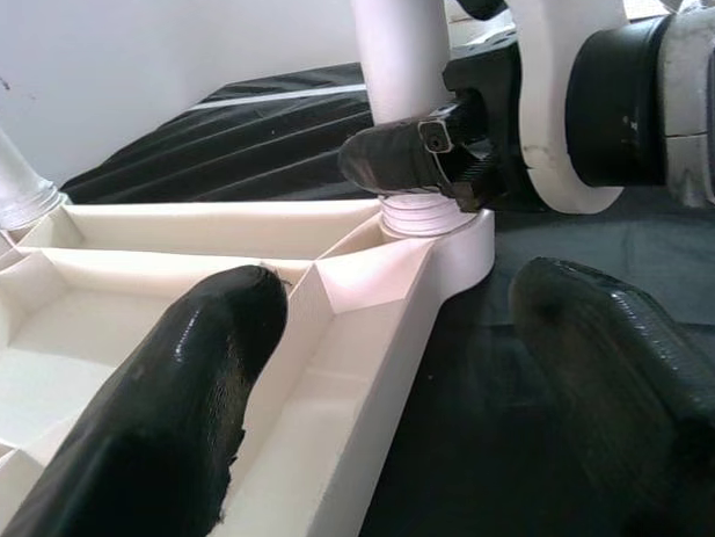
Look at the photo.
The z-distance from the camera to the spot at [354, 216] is 26.7 centimeters.
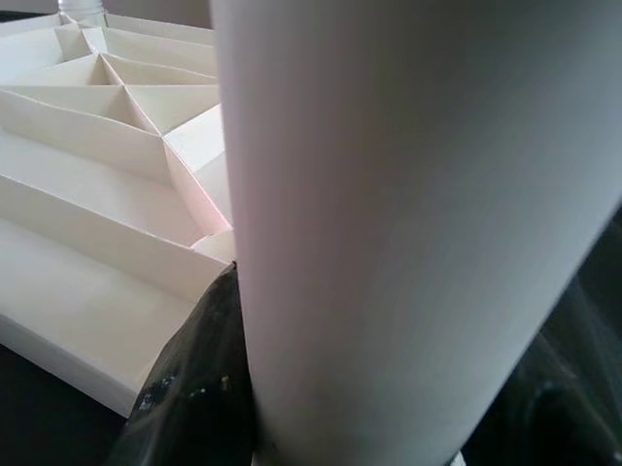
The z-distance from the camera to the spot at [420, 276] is 5.3 centimeters.
